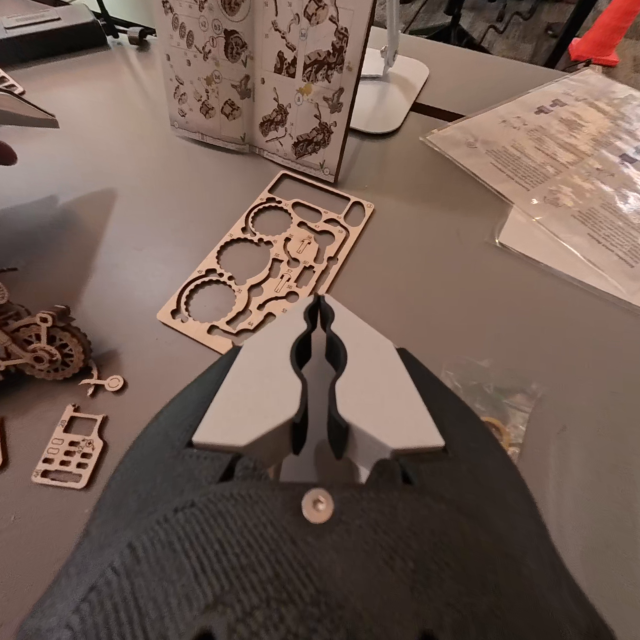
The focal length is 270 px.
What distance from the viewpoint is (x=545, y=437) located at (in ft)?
0.501

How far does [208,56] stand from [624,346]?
368mm

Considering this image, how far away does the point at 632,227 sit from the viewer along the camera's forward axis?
0.734ft

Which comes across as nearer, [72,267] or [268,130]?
[72,267]

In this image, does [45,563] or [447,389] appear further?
[45,563]

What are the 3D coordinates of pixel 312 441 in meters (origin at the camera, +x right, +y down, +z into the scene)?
(-0.004, 0.068, 0.149)

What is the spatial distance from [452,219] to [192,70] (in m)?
0.247

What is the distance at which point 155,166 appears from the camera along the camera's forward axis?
24.2 centimetres

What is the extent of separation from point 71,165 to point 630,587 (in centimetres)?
46.4

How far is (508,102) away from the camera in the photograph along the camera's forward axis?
30.3 cm

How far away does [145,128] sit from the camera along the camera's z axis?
0.871 feet

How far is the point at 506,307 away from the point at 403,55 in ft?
1.203

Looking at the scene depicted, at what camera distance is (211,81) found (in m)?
0.221

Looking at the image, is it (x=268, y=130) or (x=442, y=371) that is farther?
(x=268, y=130)

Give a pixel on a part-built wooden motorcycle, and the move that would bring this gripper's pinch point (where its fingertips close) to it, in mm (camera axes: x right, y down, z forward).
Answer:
(45,349), offset (-146, 30, -10)

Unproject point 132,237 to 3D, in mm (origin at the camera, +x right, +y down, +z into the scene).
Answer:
(-145, -64, 207)

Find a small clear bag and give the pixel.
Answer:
(491,405)

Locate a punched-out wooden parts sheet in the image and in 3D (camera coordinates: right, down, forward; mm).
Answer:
[242, 298], at (-53, -15, 184)

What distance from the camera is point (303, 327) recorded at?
0.343 feet

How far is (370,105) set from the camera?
0.287 metres
